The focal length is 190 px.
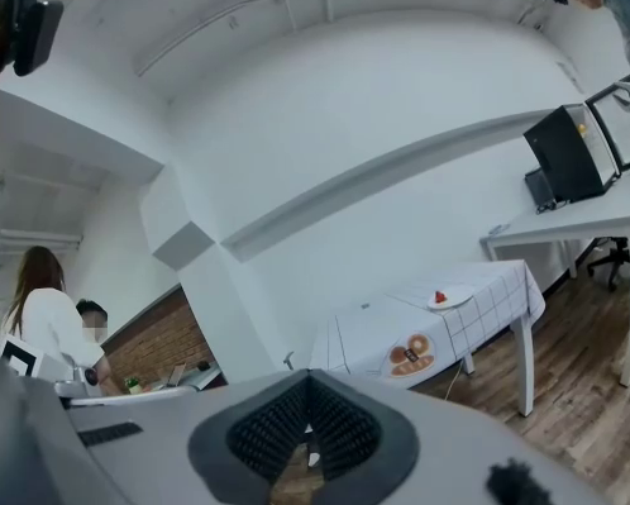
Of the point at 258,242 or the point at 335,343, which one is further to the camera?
the point at 258,242

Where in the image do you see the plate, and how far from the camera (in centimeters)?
[445,298], 53.3 centimeters

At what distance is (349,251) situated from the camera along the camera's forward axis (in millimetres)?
1119

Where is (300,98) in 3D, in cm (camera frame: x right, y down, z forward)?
(-9.2, -102.6, 110.2)

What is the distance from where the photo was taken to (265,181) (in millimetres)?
1085

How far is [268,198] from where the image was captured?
1074 millimetres

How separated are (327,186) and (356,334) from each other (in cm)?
82.6

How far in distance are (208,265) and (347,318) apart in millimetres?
874

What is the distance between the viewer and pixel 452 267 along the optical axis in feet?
2.621

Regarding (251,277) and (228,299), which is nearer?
(228,299)

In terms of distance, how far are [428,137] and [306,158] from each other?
740mm

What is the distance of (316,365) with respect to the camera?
540 mm

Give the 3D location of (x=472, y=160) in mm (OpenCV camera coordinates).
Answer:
(1081, -668, 1058)

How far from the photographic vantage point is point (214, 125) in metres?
1.162

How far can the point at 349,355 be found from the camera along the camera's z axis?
0.508 meters

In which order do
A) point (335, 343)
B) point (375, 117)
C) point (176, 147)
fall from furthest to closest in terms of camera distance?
point (176, 147)
point (375, 117)
point (335, 343)

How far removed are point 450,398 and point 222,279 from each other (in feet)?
5.046

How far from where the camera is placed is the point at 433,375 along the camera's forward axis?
428 millimetres
